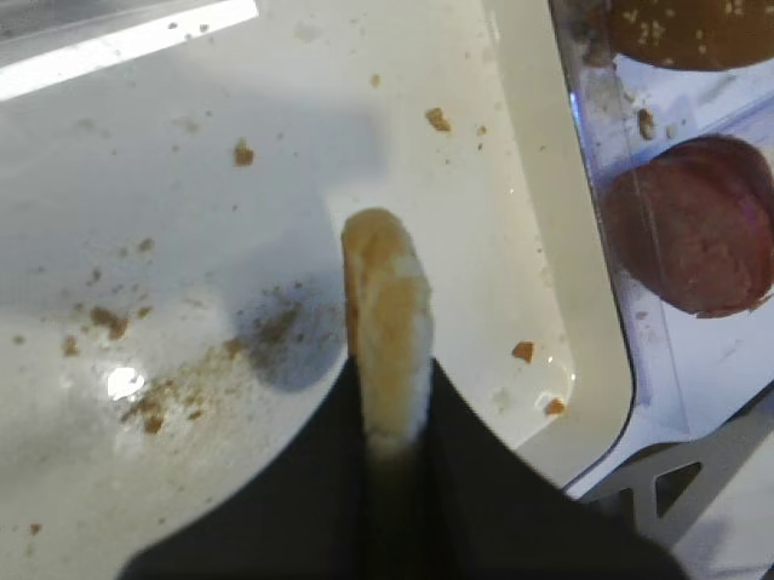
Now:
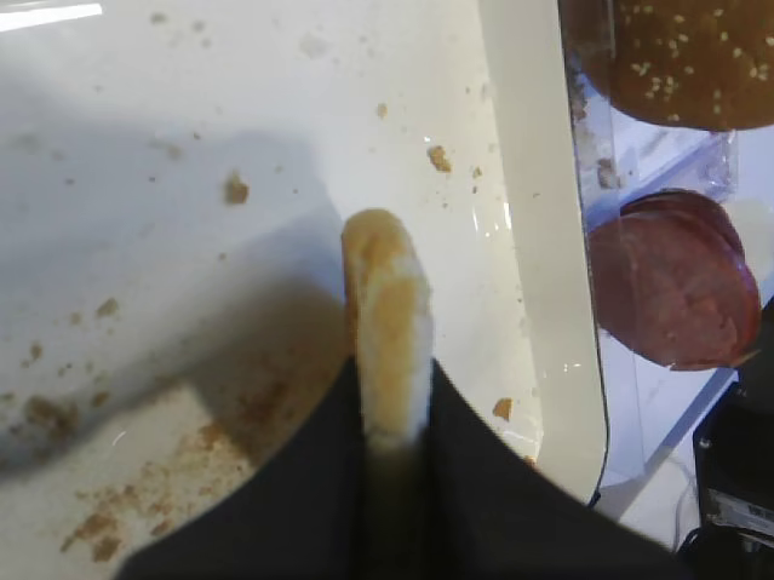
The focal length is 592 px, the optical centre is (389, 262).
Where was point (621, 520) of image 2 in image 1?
[720, 489]
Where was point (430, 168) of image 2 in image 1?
[429, 129]
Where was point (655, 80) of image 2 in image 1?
[644, 26]
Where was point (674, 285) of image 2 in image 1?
[689, 231]
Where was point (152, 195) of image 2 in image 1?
[174, 160]
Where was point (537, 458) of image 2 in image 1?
[568, 401]
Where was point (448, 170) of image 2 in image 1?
[448, 129]
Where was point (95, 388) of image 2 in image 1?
[140, 303]
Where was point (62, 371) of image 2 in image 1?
[115, 289]
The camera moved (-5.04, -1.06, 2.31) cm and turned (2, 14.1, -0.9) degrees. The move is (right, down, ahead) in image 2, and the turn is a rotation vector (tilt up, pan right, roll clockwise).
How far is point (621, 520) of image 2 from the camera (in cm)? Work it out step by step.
In image 1: (720, 489)
Lens distortion: small
Without the rotation = (720, 489) rotated by (-2, -14.1, 0.9) degrees = (549, 494)
Shift in x = 549 − 621 = -72 px
Pixels from centre = 549 − 389 = 160 px
Depth = (focal length × move right − pixels from centre × move ahead) / shift = (592 × (-5.04) − 160 × 2.31) / (-72) = (-2983.68 − 369.6) / (-72) = -3353.28 / (-72) = 46.6 cm
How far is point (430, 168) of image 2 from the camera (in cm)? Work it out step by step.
In image 1: (429, 129)
Lens distortion: small
Without the rotation = (429, 129) rotated by (-2, -14.1, 0.9) degrees = (284, 149)
Shift in x = 284 − 430 = -146 px
Pixels from centre = 284 − 389 = -105 px
Depth = (focal length × move right − pixels from centre × move ahead) / shift = (592 × (-5.04) − (-105) × 2.31) / (-146) = (-2983.68 − (-242.55)) / (-146) = -2741.13 / (-146) = 18.8 cm
